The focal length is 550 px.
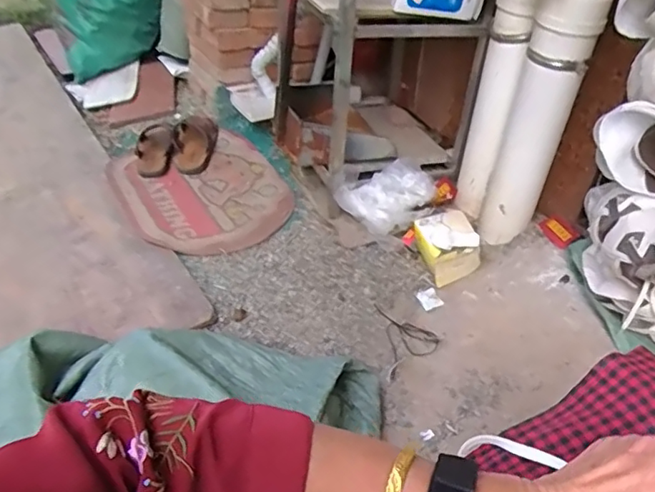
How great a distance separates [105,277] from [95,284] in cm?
2.4

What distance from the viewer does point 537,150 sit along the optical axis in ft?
3.60

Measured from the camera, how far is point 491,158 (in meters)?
1.21

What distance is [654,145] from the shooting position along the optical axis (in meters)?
0.81

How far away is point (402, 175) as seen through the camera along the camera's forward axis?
1.25 m

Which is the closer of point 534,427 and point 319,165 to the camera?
point 534,427

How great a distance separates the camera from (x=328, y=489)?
274 mm

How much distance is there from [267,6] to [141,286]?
2.840ft

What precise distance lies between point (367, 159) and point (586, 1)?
1.812ft

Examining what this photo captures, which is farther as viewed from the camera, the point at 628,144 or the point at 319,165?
the point at 319,165

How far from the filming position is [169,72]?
1.96 meters

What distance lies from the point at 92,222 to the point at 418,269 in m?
0.75

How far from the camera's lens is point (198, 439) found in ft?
0.90

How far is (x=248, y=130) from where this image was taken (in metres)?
1.64

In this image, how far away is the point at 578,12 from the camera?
3.048 ft

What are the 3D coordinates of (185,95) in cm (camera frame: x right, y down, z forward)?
(-41.8, -43.9, 176.3)

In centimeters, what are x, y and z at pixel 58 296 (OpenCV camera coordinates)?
(-52.5, 10.4, 111.9)

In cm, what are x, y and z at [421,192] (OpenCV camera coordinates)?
(21.0, -11.4, 123.1)

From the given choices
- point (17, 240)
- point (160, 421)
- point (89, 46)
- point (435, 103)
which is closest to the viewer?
point (160, 421)

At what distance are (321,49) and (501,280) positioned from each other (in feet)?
2.96

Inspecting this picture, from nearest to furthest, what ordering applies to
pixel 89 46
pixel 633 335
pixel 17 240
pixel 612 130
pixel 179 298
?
pixel 612 130 → pixel 633 335 → pixel 179 298 → pixel 17 240 → pixel 89 46

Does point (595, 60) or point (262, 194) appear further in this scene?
point (262, 194)

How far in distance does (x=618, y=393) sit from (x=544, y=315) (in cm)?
62.3
